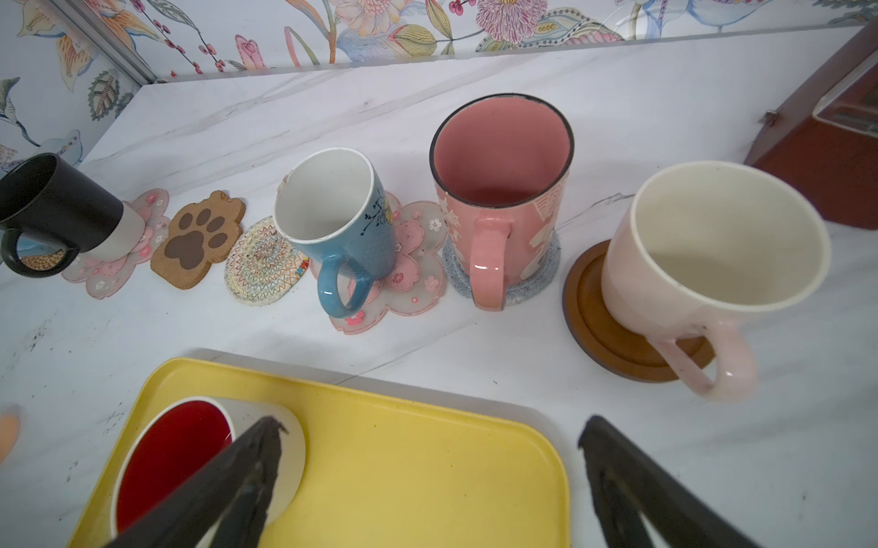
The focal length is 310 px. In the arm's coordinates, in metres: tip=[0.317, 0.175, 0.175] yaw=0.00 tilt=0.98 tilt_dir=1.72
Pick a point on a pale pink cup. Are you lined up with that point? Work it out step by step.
Pale pink cup: at (712, 251)
Where the gripper would land if lowered straight down: (468, 436)
Offset right in the picture ≈ 0.170 m
Offset up in the picture ≈ 0.098 m
Picture right, in the arm's axes = (cos(yaw), sin(yaw)) = (cos(0.00), sin(0.00)) = (1.000, 0.000)
Picture up, in the arm's axes = (-sin(yaw), cos(yaw)) = (0.000, 1.000)
Move = offset right × picture right + offset up × picture up = 0.170 × (1.000, 0.000) + 0.098 × (0.000, 1.000) = (0.170, 0.098) m
Goal = tip + move = (0.317, 0.175) + (0.170, 0.098) = (0.487, 0.273) m
Distance to move = √(0.170² + 0.098²) = 0.196 m
Lined up (within 0.02 m)? 0.196 ≥ 0.02, so no
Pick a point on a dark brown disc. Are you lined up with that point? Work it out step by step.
Dark brown disc: at (598, 313)
Where the gripper would land if lowered straight down: (468, 436)
Offset right in the picture ≈ 0.109 m
Offset up in the picture ≈ 0.081 m
Picture right, in the arm's axes = (cos(yaw), sin(yaw)) = (cos(0.00), sin(0.00)) = (1.000, 0.000)
Picture up, in the arm's axes = (-sin(yaw), cos(yaw)) = (0.000, 1.000)
Move = offset right × picture right + offset up × picture up = 0.109 × (1.000, 0.000) + 0.081 × (0.000, 1.000) = (0.109, 0.081) m
Goal = tip + move = (0.317, 0.175) + (0.109, 0.081) = (0.426, 0.256) m
Distance to move = √(0.109² + 0.081²) = 0.136 m
Lined up (within 0.02 m)? 0.136 ≥ 0.02, so no
